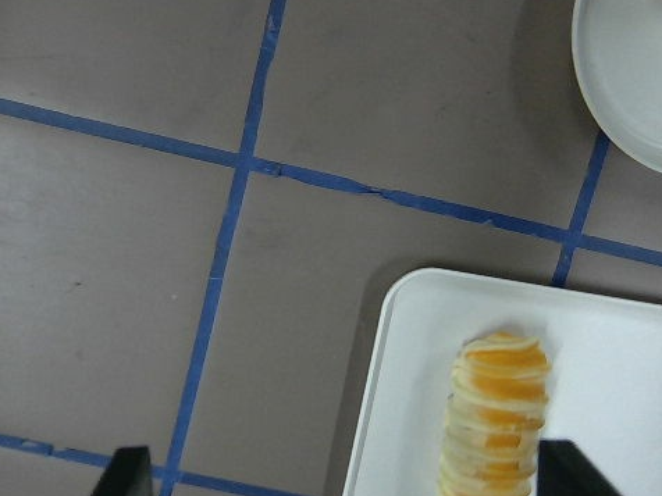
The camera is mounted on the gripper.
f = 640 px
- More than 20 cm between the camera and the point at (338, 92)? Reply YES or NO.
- YES
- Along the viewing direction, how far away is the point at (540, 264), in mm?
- 466 mm
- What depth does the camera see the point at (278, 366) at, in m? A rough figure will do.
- 0.47 m
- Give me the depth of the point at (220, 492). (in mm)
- 484 mm
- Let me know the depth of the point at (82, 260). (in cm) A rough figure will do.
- 44 cm
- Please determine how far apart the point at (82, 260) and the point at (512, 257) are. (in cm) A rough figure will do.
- 30 cm
